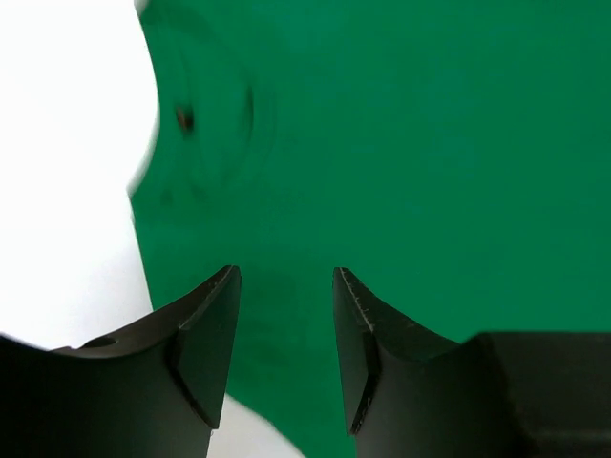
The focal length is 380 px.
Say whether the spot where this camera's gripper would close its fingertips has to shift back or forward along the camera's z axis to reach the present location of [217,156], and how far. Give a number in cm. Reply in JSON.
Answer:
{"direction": "forward", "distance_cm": 13.8}

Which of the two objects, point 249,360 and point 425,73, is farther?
point 249,360

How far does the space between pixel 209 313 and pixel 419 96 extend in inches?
9.25

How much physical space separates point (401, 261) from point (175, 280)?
18.2 cm

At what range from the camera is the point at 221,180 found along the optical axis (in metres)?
0.292

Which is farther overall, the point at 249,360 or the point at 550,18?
the point at 249,360

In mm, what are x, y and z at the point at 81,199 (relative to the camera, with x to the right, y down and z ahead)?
(-167, -25, 287)

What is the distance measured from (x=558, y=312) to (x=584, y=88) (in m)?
0.163

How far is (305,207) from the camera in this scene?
0.969ft

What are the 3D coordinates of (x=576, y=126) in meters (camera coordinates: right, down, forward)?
(0.198, -0.076, 0.263)

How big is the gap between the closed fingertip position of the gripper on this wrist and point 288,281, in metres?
0.162

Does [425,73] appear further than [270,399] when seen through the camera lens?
No

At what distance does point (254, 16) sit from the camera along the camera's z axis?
0.268 meters

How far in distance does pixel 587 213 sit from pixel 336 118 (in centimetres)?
19.9

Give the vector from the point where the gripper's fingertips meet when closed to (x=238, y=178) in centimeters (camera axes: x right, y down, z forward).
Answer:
(-4.2, -5.9, 14.4)

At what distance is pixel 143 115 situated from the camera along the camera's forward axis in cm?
27.8

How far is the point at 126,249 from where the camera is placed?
29.7 centimetres

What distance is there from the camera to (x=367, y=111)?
0.915 feet

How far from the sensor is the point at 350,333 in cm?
10.4

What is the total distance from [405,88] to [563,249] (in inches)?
6.71

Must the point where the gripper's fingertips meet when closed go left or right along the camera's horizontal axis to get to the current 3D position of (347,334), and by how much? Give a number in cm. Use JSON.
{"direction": "right", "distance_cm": 2.0}

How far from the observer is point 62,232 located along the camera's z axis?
0.952 ft

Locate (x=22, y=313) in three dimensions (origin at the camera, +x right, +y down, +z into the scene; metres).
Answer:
(-0.223, 0.065, 0.300)

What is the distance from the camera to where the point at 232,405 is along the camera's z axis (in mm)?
329

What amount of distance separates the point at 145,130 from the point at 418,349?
0.887 feet
